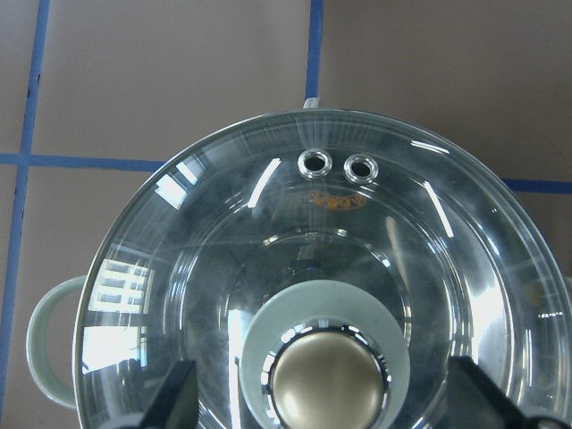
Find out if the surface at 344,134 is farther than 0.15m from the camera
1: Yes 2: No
1

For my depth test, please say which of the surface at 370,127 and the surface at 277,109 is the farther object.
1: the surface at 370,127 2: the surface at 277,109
2

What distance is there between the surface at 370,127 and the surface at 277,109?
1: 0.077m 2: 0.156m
2

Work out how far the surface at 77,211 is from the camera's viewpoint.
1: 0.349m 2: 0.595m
1

